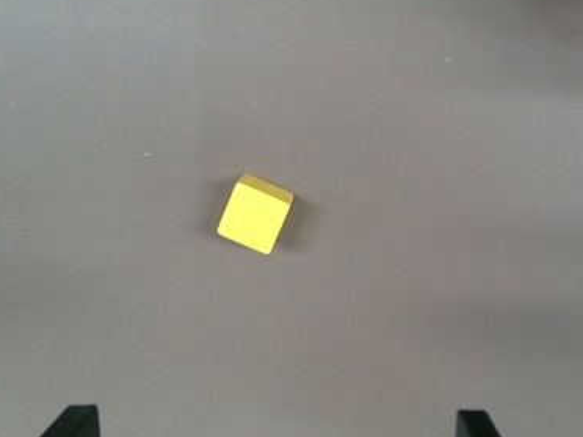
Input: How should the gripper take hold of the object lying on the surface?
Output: Align the fingers with two opposite sides.
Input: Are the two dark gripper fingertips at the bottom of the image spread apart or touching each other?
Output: The two fingertips are spread apart.
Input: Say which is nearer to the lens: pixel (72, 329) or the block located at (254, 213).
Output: The block located at (254, 213)
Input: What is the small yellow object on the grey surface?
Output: A yellow block, shaped like a cube.
